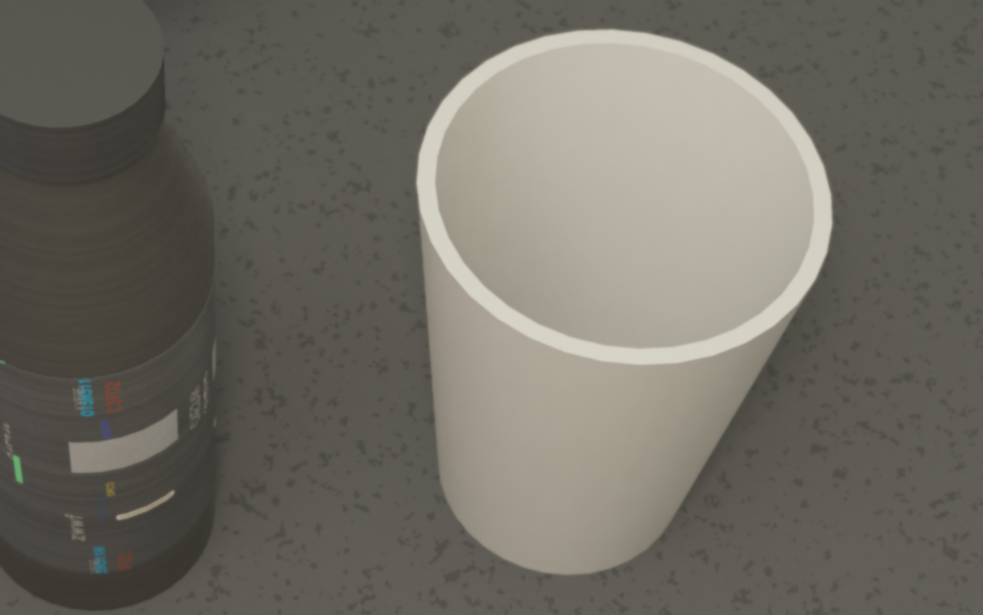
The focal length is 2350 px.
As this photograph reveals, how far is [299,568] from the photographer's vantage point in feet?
1.496

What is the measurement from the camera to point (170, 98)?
518 millimetres

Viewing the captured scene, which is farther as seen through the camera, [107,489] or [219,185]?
[219,185]

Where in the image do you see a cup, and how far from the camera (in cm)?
(604,250), 45.7 cm

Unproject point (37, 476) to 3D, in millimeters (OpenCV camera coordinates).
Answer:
(-79, 29, 407)

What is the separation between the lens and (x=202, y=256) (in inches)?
14.87

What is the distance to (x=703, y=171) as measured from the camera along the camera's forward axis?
43.2 cm

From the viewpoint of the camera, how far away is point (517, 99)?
0.420 meters

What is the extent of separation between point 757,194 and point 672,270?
0.116 ft

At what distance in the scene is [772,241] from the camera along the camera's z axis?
42.0 centimetres

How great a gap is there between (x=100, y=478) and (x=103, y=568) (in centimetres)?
3.3

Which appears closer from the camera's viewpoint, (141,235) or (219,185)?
(141,235)

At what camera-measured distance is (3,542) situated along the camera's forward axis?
43.8 centimetres

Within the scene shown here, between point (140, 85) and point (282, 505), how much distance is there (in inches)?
5.50

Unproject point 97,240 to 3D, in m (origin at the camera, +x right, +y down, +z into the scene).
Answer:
(-0.060, -0.010, 0.359)

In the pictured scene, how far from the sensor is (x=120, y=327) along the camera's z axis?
37.0 centimetres

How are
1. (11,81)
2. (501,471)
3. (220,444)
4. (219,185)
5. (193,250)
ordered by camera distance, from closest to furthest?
(11,81) → (193,250) → (501,471) → (220,444) → (219,185)

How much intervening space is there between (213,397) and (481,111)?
7.0 cm
